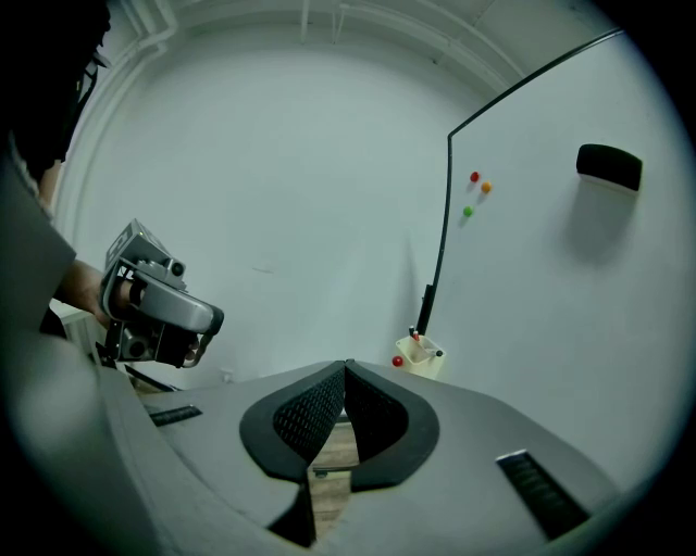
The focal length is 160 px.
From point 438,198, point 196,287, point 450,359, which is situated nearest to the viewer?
point 450,359

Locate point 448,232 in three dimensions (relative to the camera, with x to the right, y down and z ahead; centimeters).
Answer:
(30.5, -13.5, 44.7)

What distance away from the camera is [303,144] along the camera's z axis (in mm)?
742

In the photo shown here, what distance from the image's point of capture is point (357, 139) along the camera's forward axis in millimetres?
801

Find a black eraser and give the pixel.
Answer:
[609, 165]

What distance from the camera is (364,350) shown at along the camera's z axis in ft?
3.061

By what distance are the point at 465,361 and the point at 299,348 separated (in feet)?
2.592

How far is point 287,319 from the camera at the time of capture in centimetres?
82.3

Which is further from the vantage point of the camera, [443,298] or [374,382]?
[443,298]

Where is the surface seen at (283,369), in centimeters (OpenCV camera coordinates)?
(-37.5, 53.6, 83.9)

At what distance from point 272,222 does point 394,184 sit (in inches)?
28.12

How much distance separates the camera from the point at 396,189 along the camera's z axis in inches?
34.57

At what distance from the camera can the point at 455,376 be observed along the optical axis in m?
0.330

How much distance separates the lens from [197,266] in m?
0.688

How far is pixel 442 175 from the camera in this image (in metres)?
0.932

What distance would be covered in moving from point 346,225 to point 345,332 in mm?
591

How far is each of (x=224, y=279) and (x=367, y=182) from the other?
36.40 inches

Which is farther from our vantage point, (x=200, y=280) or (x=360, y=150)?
(x=360, y=150)
